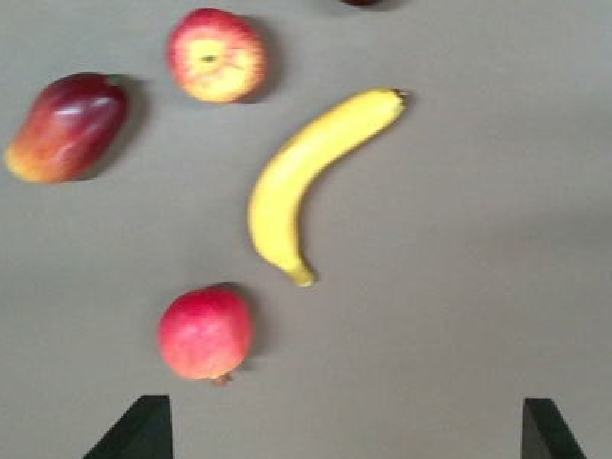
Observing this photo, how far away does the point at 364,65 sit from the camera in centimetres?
50.1

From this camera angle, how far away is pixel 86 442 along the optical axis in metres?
0.641

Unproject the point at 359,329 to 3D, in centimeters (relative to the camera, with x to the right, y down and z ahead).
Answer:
(5.1, 9.2, 55.6)

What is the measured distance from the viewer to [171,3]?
1.711ft

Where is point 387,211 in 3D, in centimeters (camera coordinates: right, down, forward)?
(7.3, -1.7, 52.6)

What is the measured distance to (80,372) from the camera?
0.623 metres

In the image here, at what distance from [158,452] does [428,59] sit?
1.361 ft

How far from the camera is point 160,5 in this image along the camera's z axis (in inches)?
20.62

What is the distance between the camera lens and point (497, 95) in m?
0.484

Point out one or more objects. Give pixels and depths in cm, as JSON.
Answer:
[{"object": "banana", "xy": [306, 178], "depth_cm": 49.9}]

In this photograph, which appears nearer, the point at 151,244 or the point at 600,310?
the point at 600,310

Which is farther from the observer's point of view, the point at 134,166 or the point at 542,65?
the point at 134,166

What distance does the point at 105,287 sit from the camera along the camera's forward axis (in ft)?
1.956

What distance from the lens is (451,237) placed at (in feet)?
1.703

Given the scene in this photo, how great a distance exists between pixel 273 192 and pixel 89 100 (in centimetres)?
16.5

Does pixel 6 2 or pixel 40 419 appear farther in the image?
pixel 40 419

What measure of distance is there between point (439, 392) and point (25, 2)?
51.2cm

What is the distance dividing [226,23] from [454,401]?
38.9 cm
